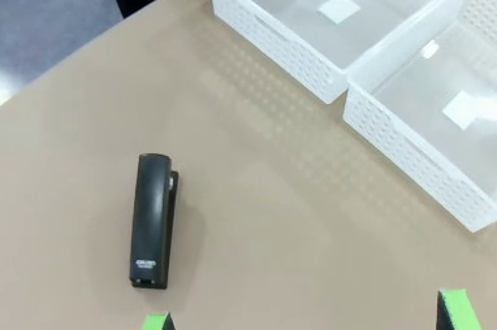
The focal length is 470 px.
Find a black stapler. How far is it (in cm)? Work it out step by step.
Pixel: (155, 202)
Endpoints: (145, 288), (160, 155)
Span in the image = √((160 - 145)² + (288 - 155)²) = 134 px
Actual span ≈ 11.8 cm
Depth = focal length · actual span / span in the image = 470 · 11.8 / 134 = 41.4 cm
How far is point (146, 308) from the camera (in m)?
0.411
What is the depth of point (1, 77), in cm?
157.9
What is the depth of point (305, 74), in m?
0.514
